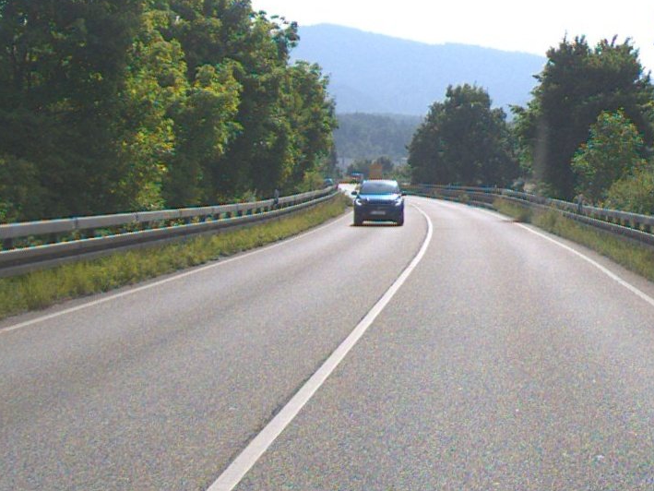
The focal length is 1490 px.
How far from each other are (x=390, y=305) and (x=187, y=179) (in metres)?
21.0

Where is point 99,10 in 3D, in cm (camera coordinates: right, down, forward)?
(-430, -428, 2932)

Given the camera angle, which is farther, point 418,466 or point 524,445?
point 524,445

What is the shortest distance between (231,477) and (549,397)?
12.3 ft

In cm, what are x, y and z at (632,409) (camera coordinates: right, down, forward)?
(223, 116, 1079)

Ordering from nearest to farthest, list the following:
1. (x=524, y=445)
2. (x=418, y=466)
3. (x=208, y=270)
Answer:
(x=418, y=466), (x=524, y=445), (x=208, y=270)

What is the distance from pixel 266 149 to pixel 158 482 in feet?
136

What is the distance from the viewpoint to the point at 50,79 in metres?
28.7

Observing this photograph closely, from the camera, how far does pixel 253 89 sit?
4943 cm

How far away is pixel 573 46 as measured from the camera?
219ft

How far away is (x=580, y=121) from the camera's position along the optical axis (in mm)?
64224

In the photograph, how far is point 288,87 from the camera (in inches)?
2461

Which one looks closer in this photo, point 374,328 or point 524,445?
point 524,445

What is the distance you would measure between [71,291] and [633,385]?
10025mm

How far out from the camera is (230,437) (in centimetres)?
999

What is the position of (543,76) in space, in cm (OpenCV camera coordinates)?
(976, -731, 6684)

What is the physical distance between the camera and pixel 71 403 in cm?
1168

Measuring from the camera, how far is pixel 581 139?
64.9 meters

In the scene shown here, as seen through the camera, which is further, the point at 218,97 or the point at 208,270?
the point at 218,97

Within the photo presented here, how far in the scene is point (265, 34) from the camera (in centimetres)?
5175

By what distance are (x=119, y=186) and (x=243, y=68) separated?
61.4ft

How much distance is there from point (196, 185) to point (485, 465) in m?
33.5

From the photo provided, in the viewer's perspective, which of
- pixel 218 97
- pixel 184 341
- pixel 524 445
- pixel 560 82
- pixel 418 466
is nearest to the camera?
pixel 418 466
